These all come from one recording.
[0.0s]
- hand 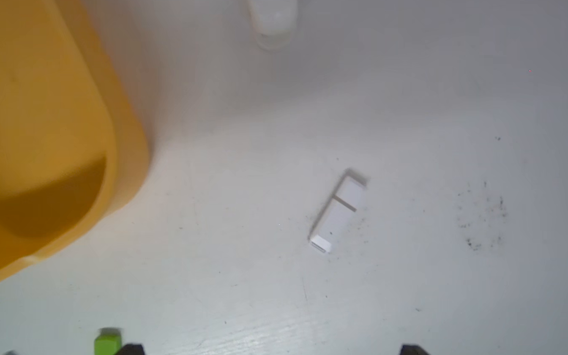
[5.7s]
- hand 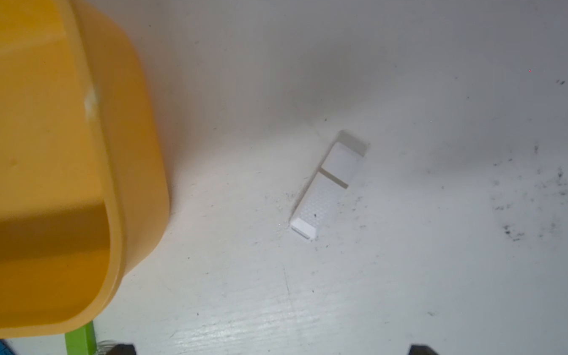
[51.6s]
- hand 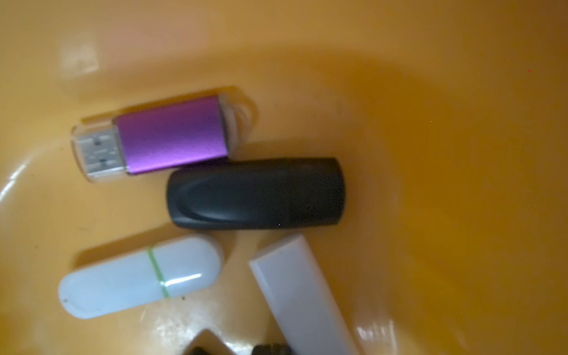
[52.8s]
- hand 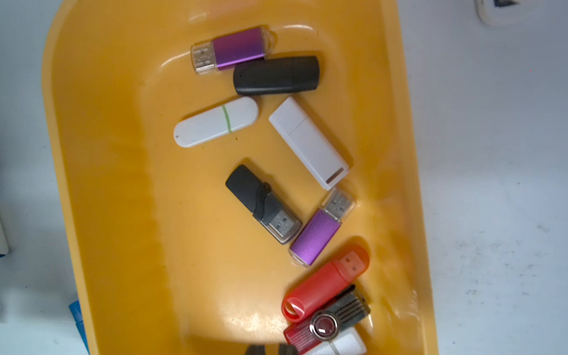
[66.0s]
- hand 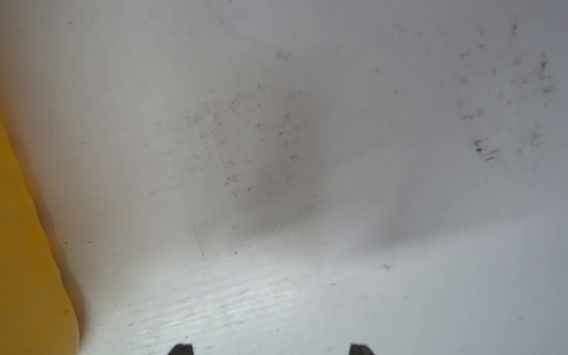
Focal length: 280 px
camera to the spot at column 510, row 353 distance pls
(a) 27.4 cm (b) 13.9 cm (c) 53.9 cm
b
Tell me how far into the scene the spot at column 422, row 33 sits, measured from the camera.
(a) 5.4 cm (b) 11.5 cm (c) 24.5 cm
b
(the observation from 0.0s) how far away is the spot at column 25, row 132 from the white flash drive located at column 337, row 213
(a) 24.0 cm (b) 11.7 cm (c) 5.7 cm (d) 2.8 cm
a
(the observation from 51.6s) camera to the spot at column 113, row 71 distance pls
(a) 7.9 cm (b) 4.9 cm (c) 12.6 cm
a
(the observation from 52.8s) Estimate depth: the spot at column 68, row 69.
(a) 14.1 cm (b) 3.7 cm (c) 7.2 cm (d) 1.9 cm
a
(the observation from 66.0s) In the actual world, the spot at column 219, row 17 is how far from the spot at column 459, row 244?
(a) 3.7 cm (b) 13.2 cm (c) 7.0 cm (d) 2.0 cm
b
